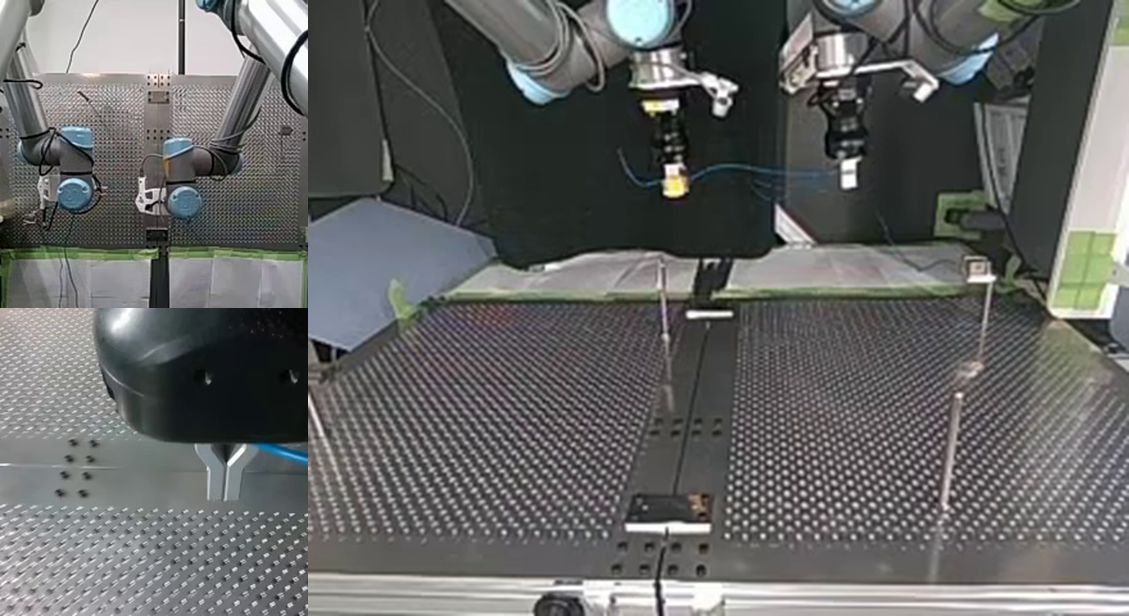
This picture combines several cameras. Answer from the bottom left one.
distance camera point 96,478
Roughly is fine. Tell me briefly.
From the lens, point 96,478 is about 22 in away.
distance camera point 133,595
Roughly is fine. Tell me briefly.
From the lens, point 133,595 is about 18 in away.
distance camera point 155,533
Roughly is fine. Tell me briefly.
From the lens, point 155,533 is about 19 in away.
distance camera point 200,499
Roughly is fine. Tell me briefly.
From the lens, point 200,499 is about 20 in away.
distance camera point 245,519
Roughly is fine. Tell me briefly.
From the lens, point 245,519 is about 20 in away.
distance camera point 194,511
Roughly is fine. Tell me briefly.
From the lens, point 194,511 is about 20 in away.
